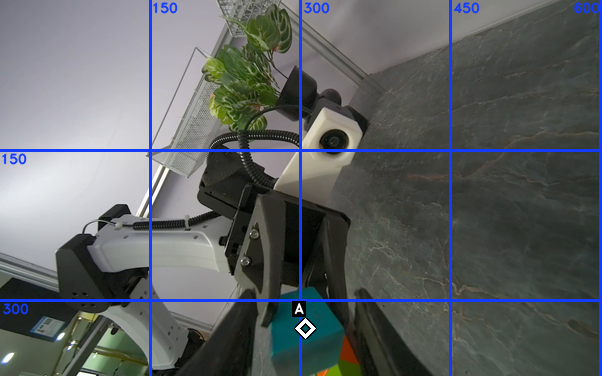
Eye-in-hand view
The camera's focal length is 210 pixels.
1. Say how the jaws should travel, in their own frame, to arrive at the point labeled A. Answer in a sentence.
Relative to the gripper's fingertips, the point labeled A is positioned 0.001 meters to the right, 0.008 meters down and 0.006 meters back.
